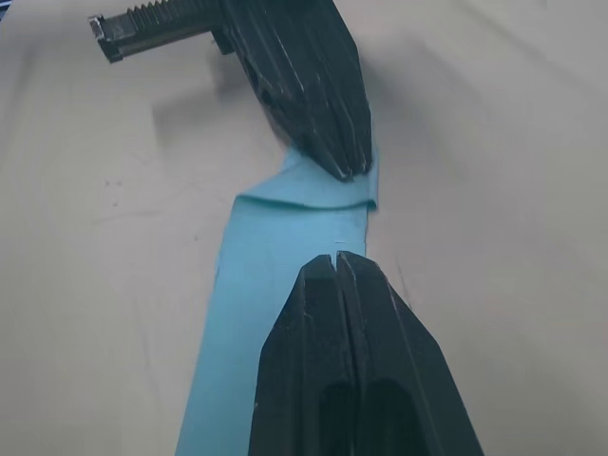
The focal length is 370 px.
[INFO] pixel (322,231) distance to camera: 11.7 centimetres
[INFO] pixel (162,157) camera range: 14.9 centimetres
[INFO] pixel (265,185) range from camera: 13.1 centimetres
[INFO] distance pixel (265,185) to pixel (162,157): 4.9 centimetres
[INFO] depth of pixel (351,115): 11.8 centimetres
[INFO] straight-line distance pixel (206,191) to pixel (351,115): 5.9 centimetres
